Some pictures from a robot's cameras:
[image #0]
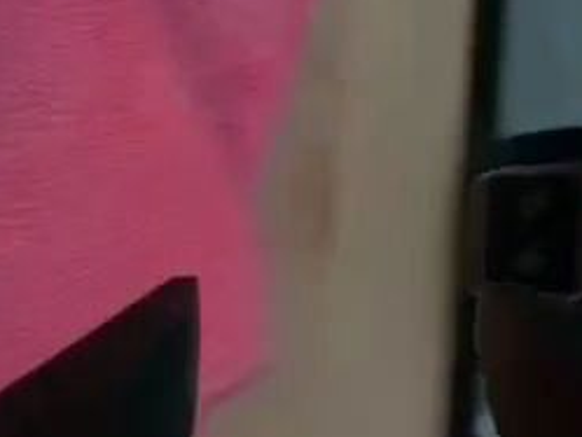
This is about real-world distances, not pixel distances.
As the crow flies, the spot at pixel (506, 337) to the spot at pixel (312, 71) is 0.148m.
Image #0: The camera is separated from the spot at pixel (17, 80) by 0.172m.
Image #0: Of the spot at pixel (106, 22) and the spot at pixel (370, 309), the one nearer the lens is the spot at pixel (106, 22).
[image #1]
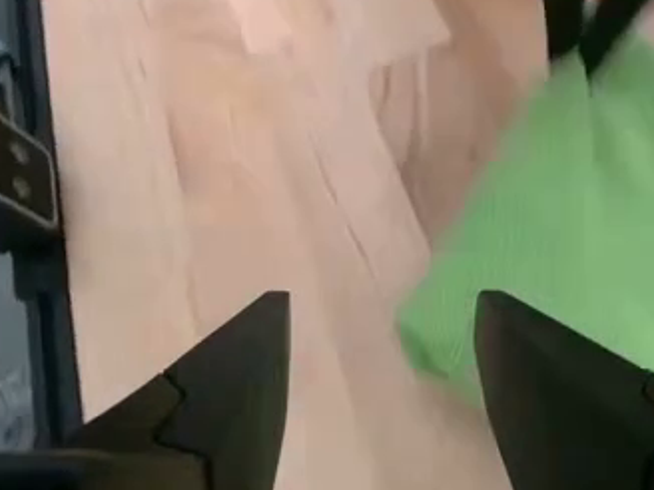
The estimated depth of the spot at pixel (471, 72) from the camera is 0.280m.
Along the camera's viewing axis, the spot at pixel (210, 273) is 0.268m out.
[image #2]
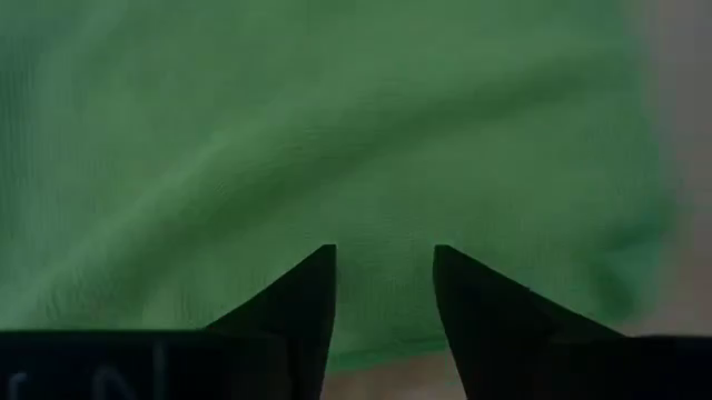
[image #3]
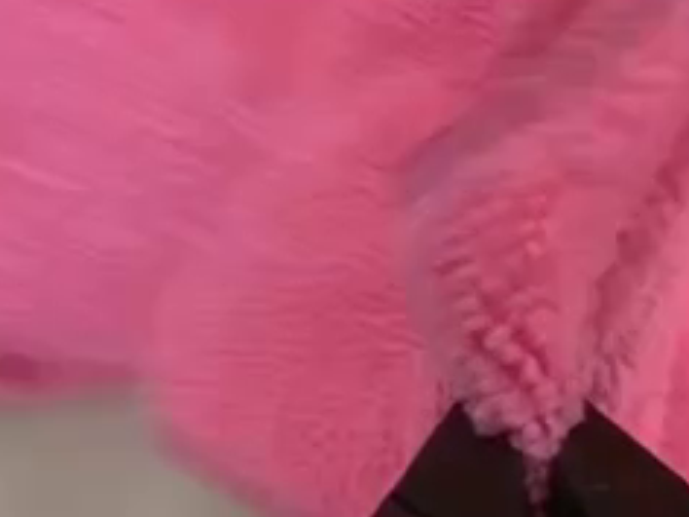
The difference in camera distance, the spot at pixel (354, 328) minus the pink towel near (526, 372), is 0.071m.
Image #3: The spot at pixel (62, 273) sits 0.186m from the camera.
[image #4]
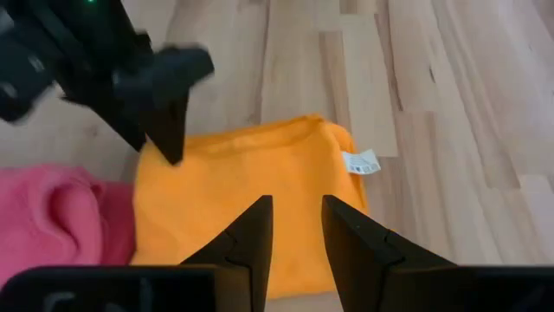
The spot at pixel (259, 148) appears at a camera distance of 0.280m.
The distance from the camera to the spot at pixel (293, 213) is 0.247m.
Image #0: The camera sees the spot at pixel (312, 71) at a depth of 0.230m.
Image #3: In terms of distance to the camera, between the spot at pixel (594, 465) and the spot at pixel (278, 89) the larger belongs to the spot at pixel (278, 89).
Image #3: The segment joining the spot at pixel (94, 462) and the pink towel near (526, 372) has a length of 0.110m.
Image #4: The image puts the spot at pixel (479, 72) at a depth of 0.305m.
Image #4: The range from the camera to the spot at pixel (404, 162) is 0.265m.
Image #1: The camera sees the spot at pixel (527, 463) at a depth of 0.089m.
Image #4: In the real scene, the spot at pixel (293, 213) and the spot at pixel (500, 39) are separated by 0.320m, point to point.
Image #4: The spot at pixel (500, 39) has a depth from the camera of 0.324m.
